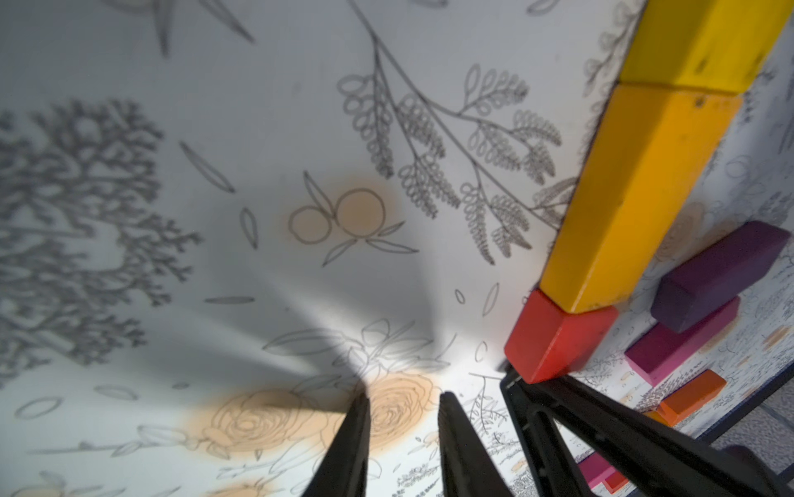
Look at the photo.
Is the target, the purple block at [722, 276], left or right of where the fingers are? Right.
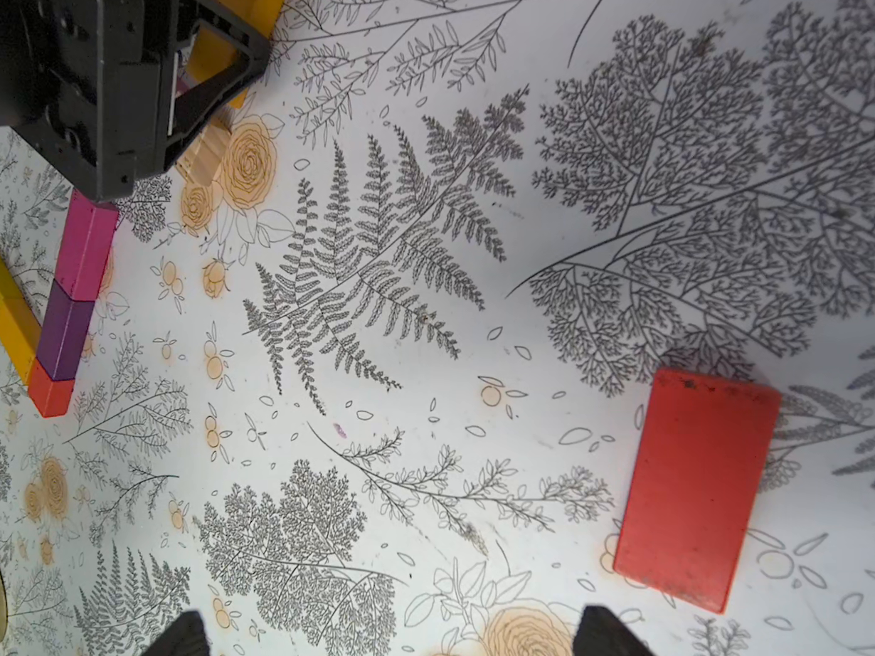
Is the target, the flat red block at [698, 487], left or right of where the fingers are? Right.
